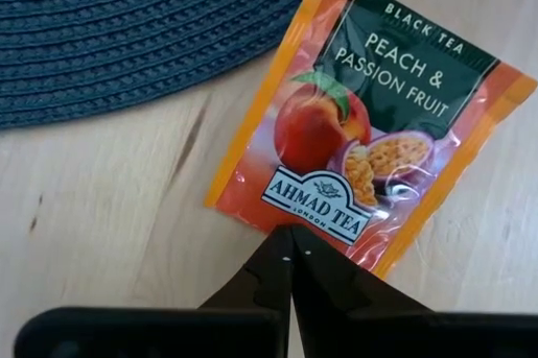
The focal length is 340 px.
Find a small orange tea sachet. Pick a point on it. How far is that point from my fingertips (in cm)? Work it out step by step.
Where the fingertips would meet: at (279, 240), depth ≈ 11.0 cm
Small orange tea sachet: at (384, 98), depth ≈ 9.6 cm
Ahead = object depth - fingertip depth = 9.6 - 11.0 = -1.4 cm
Right of the fingertips ≈ 2.9 cm
Down from the fingertips ≈ -4.3 cm
Straight-line distance = √(ahead² + right² + down²) = √((-1.4)² + 2.9² + (-4.3)²) = 5.4 cm
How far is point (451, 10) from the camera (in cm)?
12.5
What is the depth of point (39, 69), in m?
0.100
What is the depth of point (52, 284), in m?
0.098
